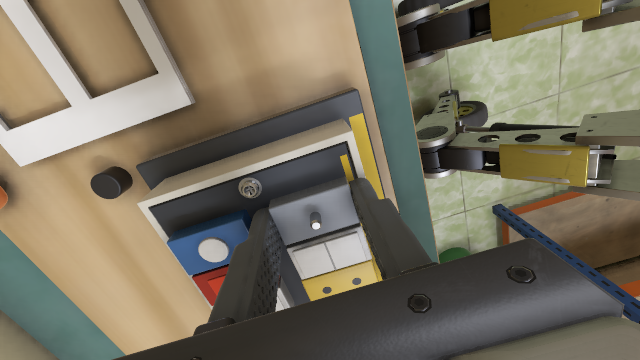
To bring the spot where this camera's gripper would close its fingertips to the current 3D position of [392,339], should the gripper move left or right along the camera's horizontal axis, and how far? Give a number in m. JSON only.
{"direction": "right", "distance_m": 0.016}

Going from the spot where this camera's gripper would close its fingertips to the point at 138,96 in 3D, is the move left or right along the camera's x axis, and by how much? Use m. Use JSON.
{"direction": "left", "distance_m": 0.107}

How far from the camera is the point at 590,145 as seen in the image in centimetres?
38.5

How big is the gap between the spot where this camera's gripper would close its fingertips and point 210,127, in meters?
0.09

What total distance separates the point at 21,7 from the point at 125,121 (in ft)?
0.23

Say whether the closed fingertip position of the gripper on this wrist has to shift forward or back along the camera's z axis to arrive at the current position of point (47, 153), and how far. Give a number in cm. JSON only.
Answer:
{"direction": "forward", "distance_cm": 2.0}

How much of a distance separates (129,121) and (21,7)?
71 mm

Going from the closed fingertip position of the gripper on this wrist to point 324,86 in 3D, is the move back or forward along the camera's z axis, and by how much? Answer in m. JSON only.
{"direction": "forward", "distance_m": 0.022}

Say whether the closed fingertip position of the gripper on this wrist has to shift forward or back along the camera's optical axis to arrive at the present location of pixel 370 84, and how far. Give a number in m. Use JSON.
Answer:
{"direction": "forward", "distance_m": 0.035}

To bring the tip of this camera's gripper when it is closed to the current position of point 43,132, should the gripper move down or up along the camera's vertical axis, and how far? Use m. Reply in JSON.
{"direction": "up", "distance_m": 0.046}

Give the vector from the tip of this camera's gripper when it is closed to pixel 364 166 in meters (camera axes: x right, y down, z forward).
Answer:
(0.033, -0.025, 0.029)

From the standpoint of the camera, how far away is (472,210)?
3.937 ft

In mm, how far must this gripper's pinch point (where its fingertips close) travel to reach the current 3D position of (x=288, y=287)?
62

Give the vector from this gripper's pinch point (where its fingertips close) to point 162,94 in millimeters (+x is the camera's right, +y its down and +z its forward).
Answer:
(-93, -68, 10)

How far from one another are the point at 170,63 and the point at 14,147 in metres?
0.12

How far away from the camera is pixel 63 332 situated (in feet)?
0.85

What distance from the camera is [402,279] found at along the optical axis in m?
0.06

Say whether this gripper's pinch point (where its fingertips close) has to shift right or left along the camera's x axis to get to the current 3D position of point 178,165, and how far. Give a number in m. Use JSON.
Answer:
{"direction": "left", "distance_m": 0.088}

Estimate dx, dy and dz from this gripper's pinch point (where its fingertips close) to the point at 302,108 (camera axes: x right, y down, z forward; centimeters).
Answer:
(-0.8, -6.0, 1.2)

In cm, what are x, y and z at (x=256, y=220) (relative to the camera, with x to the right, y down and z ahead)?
(-3.3, 2.1, 13.7)
